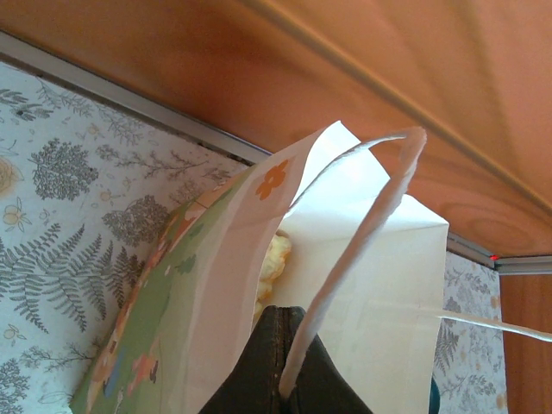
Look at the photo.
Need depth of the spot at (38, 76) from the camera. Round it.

34 cm

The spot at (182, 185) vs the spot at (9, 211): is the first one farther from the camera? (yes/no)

Yes

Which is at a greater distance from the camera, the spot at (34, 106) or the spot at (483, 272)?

The spot at (483, 272)

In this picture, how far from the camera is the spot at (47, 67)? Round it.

34 cm

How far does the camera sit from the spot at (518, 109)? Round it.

36 cm

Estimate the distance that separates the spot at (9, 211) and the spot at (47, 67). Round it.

15 cm

